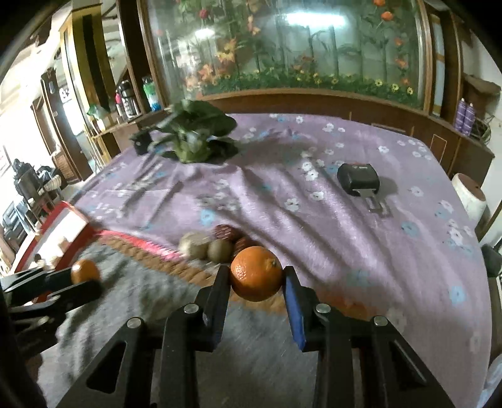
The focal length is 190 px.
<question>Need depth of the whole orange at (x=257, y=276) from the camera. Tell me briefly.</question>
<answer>The depth of the whole orange at (x=257, y=276) is 10.4 centimetres.</answer>
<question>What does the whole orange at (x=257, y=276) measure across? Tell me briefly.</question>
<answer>The true width of the whole orange at (x=257, y=276) is 3.0 centimetres.</answer>
